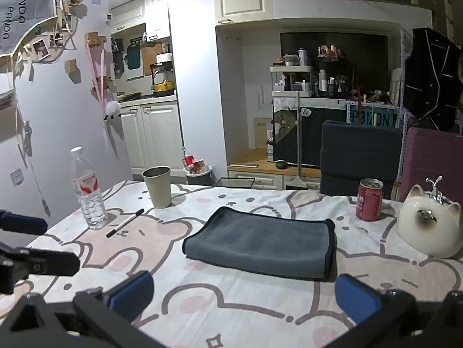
Input: Across the image, toward the plastic bottle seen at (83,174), which way does the white cat-shaped ceramic need to go? Left or right?
Output: Left.
Input: For a robot that picked up the plastic bottle, which way would it carry it to reach the paper cup, left or right in the frame?
Output: Right.
Input: If the white cat-shaped ceramic is the reference, is the paper cup closer to the camera or farther away?
Output: Farther.
Input: From this view, does the paper cup appear wider than 0.043 m? True or false?
Output: True.
